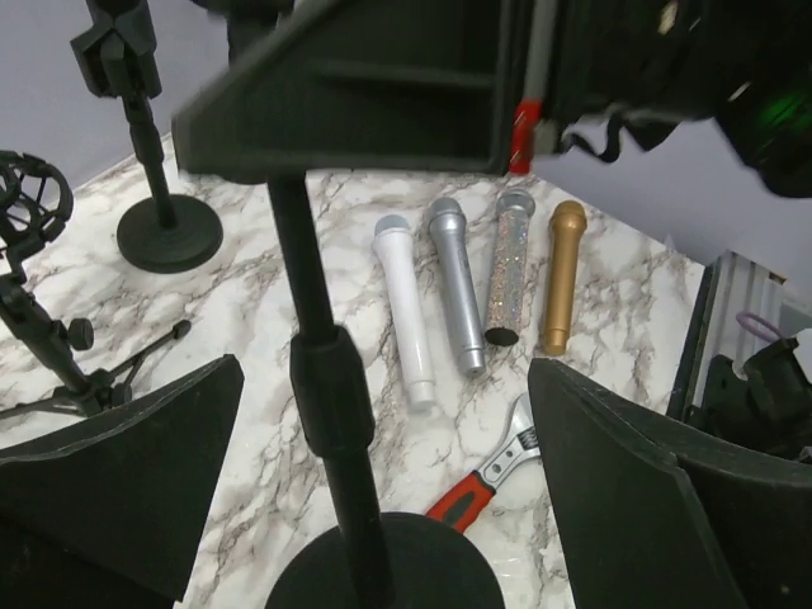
Input: How far left or right should I steer the arm to line up with the red-handled wrench seen at (x=490, y=470)?
Output: 83 millimeters right.
Input: Teleop check — nudging the hand 70 millimeters forward, would it still be short of the red-handled wrench seen at (x=490, y=470)? Answer yes or no.
Output: Yes.
